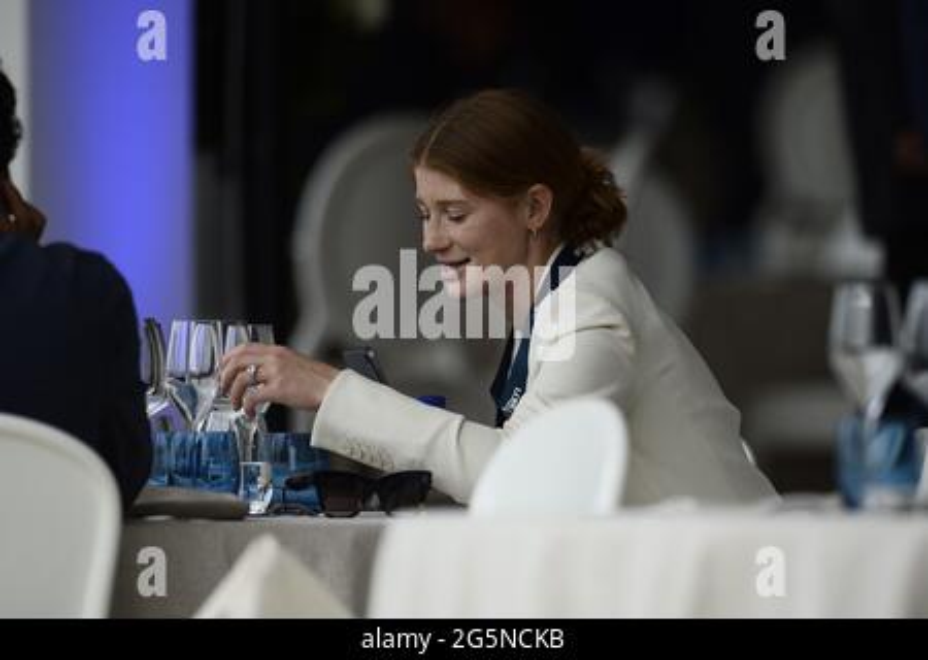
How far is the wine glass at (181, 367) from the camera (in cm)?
659.8
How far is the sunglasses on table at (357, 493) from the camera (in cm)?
647.6
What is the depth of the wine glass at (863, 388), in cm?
517.5
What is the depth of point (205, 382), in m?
6.574
